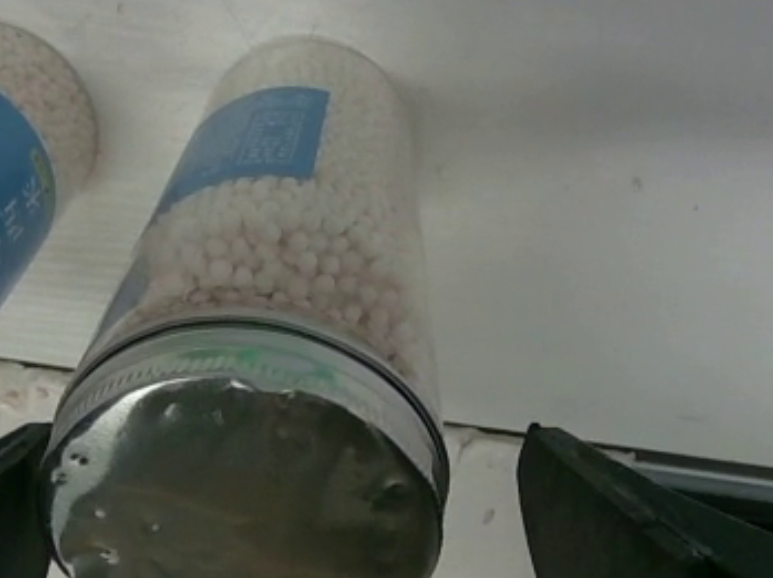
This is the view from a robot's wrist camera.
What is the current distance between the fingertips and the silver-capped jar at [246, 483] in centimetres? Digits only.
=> 3.4
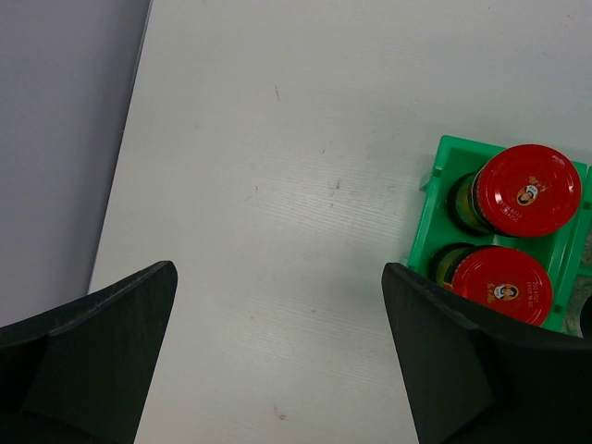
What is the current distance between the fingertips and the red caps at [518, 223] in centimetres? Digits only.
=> 19.3
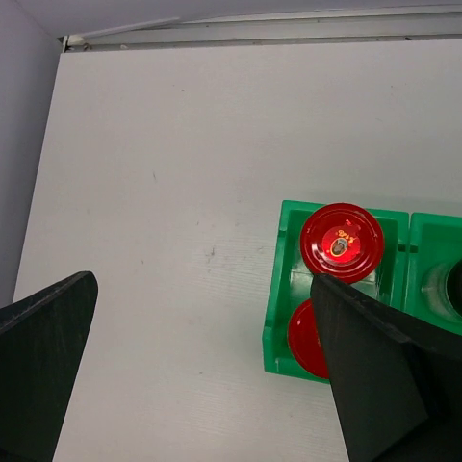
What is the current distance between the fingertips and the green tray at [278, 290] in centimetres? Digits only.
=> 22.9
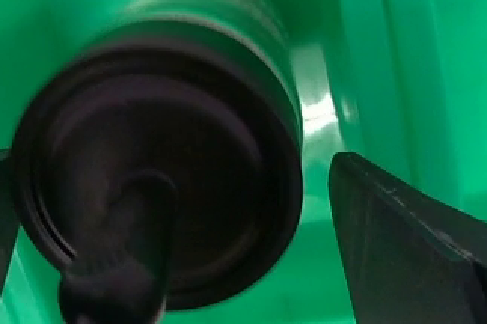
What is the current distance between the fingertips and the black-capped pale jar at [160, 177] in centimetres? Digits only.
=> 3.5
